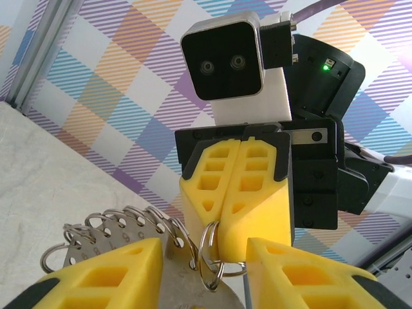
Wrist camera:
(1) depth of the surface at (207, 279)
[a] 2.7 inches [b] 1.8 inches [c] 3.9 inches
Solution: [c]
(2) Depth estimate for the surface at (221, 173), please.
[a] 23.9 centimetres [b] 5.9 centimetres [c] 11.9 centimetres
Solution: [c]
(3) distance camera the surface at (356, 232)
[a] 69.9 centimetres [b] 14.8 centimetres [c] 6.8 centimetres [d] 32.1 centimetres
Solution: [a]
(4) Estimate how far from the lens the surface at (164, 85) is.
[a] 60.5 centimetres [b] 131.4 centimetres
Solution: [a]
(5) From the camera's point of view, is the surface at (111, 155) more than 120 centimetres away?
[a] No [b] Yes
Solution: [a]
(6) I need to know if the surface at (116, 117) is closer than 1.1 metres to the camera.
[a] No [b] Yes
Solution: [b]
